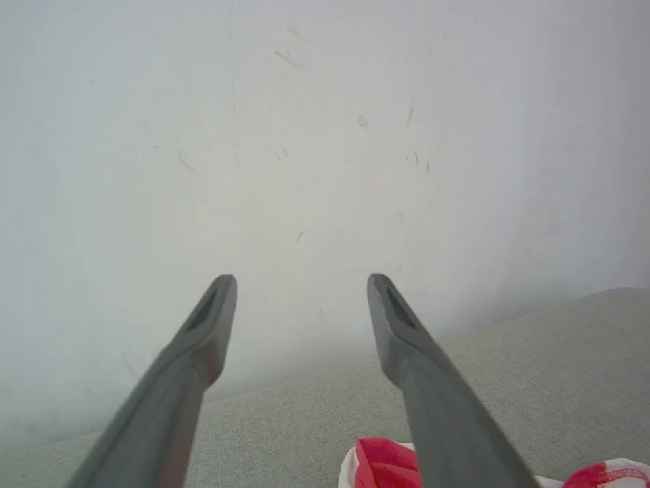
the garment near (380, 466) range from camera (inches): 9.6
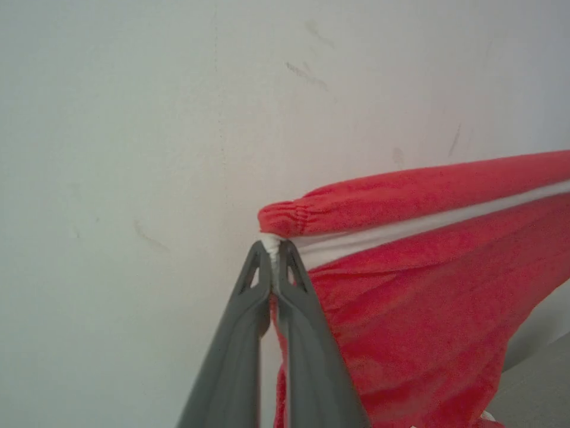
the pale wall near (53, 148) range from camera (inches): 7.1
